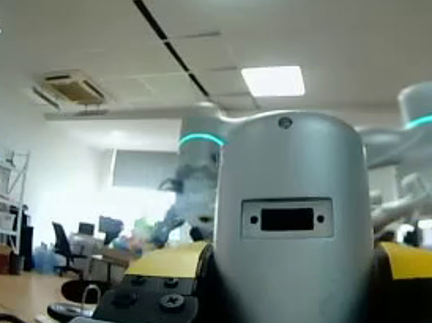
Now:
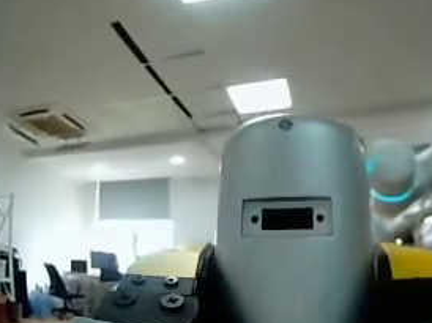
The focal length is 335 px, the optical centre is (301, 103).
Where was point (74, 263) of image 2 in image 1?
[82, 226]
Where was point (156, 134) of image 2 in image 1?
[173, 108]
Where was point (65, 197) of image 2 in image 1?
[81, 161]
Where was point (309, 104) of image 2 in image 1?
[321, 93]
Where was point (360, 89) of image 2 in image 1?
[372, 83]
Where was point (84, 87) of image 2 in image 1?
[106, 58]
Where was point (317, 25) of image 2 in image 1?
[330, 17]
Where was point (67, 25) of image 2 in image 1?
out of view
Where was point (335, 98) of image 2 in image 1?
[347, 90]
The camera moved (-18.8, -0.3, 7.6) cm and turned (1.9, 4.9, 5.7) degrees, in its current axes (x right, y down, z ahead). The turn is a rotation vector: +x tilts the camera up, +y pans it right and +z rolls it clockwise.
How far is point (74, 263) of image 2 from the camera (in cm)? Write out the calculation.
In image 1: (82, 226)
Lens distortion: too large to triangulate
Depth by eye ≈ 402.2 cm
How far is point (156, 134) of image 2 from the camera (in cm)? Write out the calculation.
In image 1: (173, 108)
Lens distortion: too large to triangulate
Depth by eye ≈ 398.6 cm
